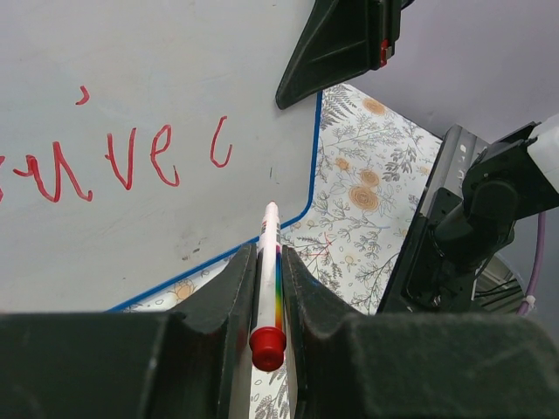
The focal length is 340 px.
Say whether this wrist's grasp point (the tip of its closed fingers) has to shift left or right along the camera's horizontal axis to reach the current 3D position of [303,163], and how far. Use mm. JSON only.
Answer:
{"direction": "right", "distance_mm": 29}

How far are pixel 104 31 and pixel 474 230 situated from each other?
34.2 cm

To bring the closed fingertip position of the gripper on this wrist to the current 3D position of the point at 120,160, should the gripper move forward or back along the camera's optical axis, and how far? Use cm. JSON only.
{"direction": "forward", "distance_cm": 4.4}

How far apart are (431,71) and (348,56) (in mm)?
387

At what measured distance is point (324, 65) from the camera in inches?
9.80

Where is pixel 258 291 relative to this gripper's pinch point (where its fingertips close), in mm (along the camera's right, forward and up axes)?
(-3, -37, -8)

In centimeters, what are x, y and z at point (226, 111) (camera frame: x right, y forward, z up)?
(-3.0, 22.6, 6.7)

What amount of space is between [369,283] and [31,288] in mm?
277

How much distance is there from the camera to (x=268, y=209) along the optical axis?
0.640ft

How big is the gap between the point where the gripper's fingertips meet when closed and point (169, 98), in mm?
112

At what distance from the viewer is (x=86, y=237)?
201 mm

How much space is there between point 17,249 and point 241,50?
0.17 m

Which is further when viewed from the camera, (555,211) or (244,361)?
(555,211)

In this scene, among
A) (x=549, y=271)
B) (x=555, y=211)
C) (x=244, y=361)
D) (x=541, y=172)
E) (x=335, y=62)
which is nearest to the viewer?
(x=244, y=361)

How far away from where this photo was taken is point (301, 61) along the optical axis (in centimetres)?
24.0

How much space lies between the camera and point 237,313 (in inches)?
3.00

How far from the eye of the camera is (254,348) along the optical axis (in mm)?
91

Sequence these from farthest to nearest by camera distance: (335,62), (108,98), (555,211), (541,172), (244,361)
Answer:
1. (555,211)
2. (541,172)
3. (335,62)
4. (108,98)
5. (244,361)

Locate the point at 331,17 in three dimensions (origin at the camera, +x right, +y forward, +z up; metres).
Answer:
(0.040, 0.231, 0.133)

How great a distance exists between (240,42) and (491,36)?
468 millimetres

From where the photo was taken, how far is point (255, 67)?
22.6 cm

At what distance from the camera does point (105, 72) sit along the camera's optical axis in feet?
0.55

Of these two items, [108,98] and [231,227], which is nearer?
[108,98]

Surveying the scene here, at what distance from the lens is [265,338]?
0.09 meters

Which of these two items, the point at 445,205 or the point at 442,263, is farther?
the point at 445,205

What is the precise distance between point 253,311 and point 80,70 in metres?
0.14

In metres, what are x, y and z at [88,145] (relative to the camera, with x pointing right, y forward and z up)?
(-0.097, 0.179, 0.035)
